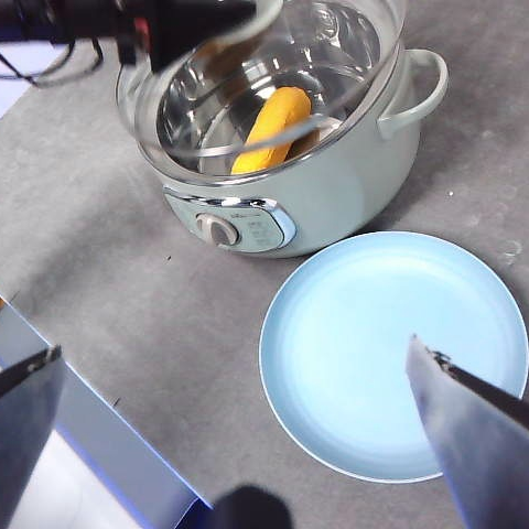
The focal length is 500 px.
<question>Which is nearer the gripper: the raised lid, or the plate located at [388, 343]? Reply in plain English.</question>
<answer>Nearer: the plate</answer>
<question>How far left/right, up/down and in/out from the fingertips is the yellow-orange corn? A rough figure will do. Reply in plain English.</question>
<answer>Shift 3 cm to the right, 2 cm up and 35 cm forward.</answer>
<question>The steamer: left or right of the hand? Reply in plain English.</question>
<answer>right</answer>
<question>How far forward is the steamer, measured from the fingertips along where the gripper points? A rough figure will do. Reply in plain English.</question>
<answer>Roughly 27 cm.</answer>
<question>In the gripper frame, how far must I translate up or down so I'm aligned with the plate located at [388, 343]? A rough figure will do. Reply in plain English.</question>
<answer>The gripper's vertical error to the plate located at [388, 343], expressed in its own frame, is 13 cm down.</answer>
